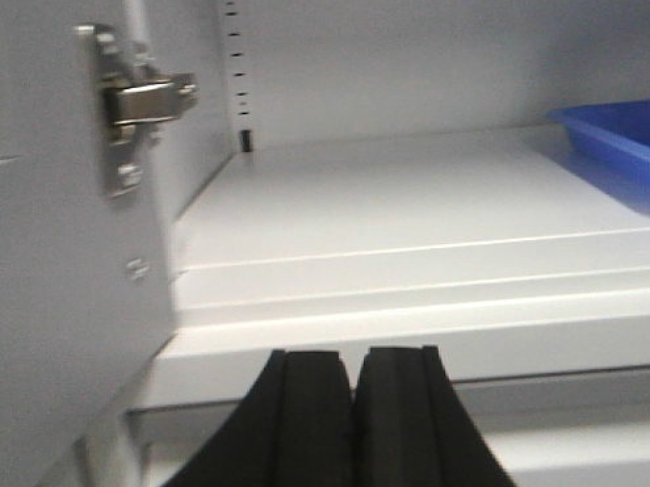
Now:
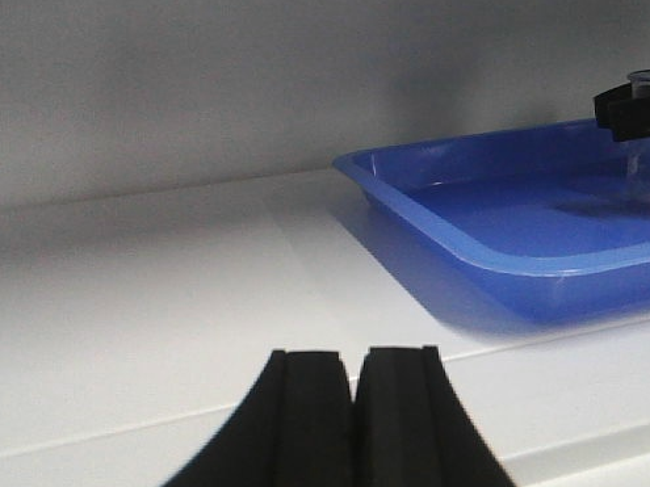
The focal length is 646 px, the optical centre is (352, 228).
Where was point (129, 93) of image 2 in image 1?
[391, 59]
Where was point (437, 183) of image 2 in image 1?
[640, 130]
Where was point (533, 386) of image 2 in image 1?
out of view
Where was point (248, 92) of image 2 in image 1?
[481, 59]
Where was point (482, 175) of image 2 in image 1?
out of view
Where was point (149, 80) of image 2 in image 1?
[407, 49]
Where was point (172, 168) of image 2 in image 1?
[416, 118]
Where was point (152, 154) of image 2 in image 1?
[403, 106]
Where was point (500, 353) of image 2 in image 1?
out of view
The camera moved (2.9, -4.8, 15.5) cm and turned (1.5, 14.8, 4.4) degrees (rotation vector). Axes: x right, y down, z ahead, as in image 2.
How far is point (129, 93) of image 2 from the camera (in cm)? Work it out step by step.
Match in image 1: (391, 59)
Lens distortion: small
Without the rotation = (391, 59) rotated by (-1.5, -14.8, -4.4) degrees = (210, 78)
Parallax in x = 210 - 129 = 81 px
Pixels from centre = 210 - 352 = -142 px
Depth = (focal length × move right - pixels from centre × move ahead) / parallax = (646 × 2.9 - (-142) × 15.5) / 81 = (1873.4 - (-2201)) / 81 = 4074.4 / 81 = 50.3 cm
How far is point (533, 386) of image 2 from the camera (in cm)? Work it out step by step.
Match in image 1: out of view, so can't triangulate
Depth ≈ 22.5 cm
